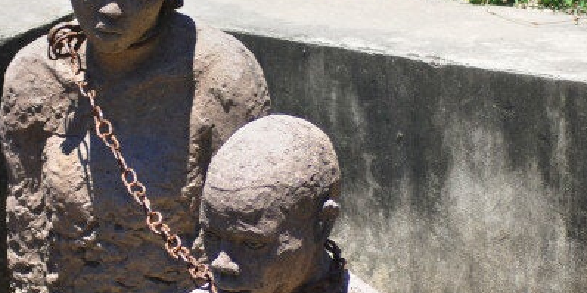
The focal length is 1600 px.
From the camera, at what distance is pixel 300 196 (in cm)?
361

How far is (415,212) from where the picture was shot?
6.08 metres

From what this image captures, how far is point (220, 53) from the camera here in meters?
5.09

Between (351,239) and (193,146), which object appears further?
(351,239)

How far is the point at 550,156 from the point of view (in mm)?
5693

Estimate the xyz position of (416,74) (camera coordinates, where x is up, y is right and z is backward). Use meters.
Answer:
(0.27, 0.45, -5.93)

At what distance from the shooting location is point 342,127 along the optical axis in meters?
6.17

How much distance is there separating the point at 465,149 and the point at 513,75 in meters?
0.36

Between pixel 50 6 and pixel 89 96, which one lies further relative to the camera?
pixel 50 6

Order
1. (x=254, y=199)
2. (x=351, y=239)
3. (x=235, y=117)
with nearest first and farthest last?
(x=254, y=199) < (x=235, y=117) < (x=351, y=239)

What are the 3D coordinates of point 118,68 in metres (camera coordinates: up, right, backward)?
(0.25, -0.56, -5.13)

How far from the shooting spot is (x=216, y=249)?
3679 mm

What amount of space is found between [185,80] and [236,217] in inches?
62.3

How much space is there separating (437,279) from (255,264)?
99.5 inches

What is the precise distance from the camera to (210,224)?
365 centimetres

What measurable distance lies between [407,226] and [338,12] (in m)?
0.97

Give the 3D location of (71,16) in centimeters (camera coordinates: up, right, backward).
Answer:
(53, -90, -650)

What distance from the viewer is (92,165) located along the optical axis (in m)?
5.14

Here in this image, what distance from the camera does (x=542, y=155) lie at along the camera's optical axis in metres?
5.72

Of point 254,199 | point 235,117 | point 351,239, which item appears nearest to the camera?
point 254,199

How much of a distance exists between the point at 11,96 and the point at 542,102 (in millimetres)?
1855

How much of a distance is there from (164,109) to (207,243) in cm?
146

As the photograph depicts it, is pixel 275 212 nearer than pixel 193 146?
Yes
